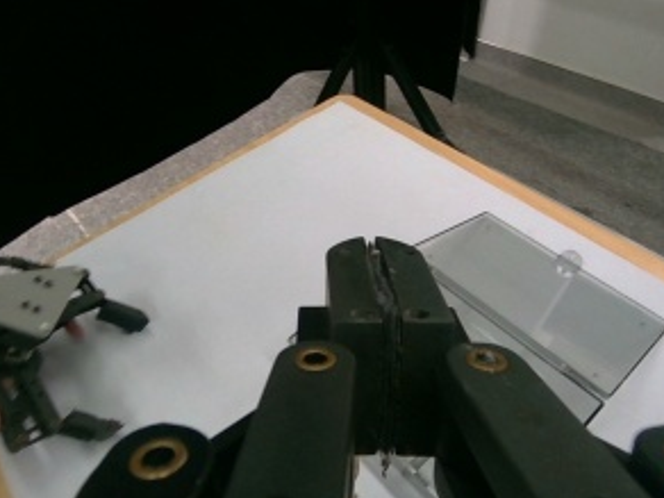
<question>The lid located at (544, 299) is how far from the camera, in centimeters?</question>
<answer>about 42.3 cm</answer>
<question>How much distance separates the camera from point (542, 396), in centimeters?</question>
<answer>about 6.3 cm</answer>
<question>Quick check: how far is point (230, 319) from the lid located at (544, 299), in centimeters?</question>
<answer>about 27.3 cm</answer>
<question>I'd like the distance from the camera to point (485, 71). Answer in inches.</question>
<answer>about 75.1 in</answer>
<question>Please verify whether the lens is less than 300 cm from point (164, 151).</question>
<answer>yep</answer>
